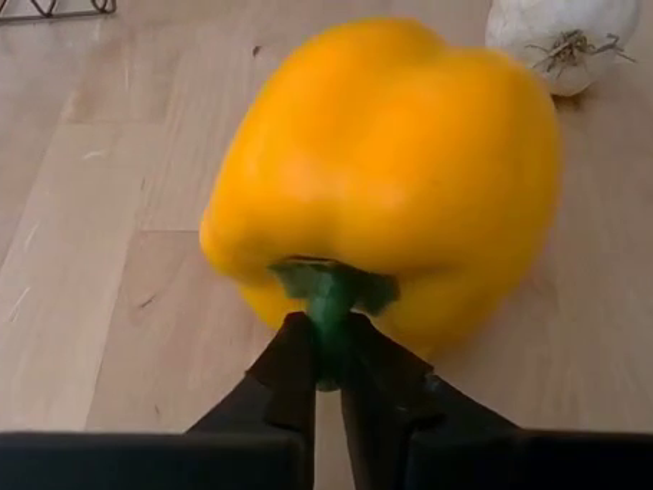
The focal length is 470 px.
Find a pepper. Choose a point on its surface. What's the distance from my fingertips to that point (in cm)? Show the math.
Where the fingertips would meet: pixel (325, 345), depth: about 11.0 cm
Pepper: pixel (395, 171), depth: about 8.1 cm
Ahead = object depth - fingertip depth = 8.1 - 11.0 = -2.9 cm
Right of the fingertips: about 1.0 cm
Down from the fingertips: about -3.5 cm
Straight-line distance = sqrt(ahead^2 + right^2 + down^2) = sqrt((-2.9)^2 + 1.0^2 + (-3.5)^2) = 4.7 cm
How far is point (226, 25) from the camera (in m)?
0.216
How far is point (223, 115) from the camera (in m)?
0.189
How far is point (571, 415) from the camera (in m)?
0.125
